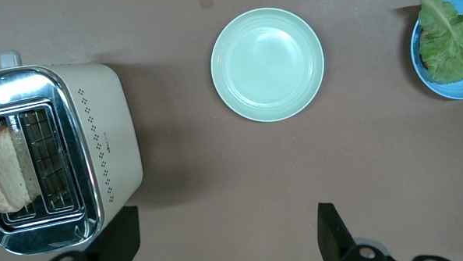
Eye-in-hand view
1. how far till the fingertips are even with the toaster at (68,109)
0.22 m
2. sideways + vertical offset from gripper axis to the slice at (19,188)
left 0.28 m, down 0.07 m
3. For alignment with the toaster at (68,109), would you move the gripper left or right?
left
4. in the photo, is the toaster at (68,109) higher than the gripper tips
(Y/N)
Y
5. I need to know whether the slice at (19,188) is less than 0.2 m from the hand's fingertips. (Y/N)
N
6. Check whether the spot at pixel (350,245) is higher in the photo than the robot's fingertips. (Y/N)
N
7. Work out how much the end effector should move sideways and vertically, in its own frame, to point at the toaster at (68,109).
left 0.22 m, up 0.03 m
